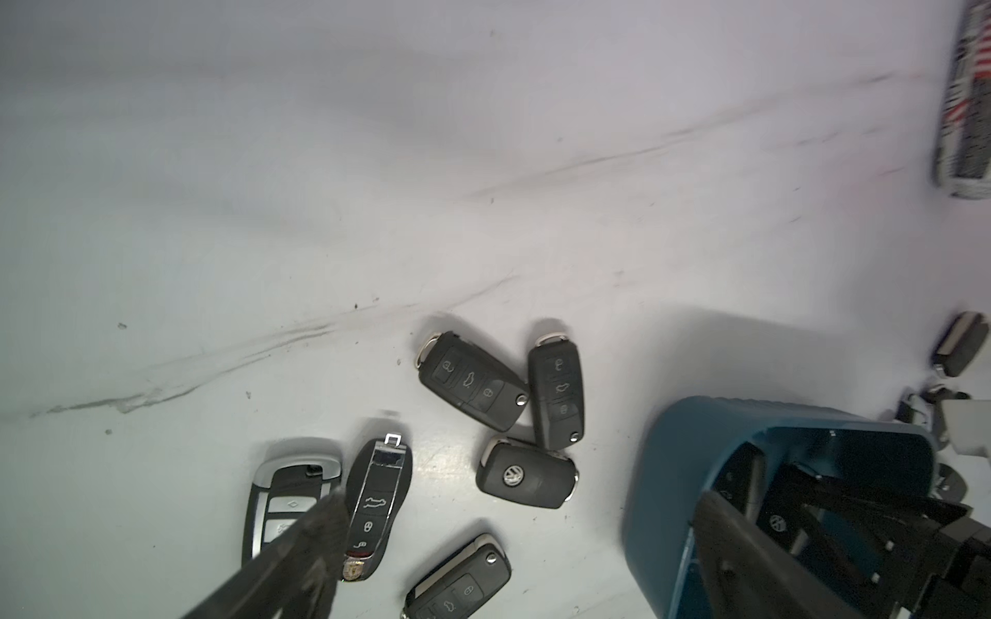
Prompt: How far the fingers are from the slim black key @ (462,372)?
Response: 103 millimetres

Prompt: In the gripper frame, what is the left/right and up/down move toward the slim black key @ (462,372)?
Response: left by 25 millimetres, then down by 29 millimetres

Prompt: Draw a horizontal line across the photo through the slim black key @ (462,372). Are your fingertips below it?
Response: yes

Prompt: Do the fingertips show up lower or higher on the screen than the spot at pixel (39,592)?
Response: higher

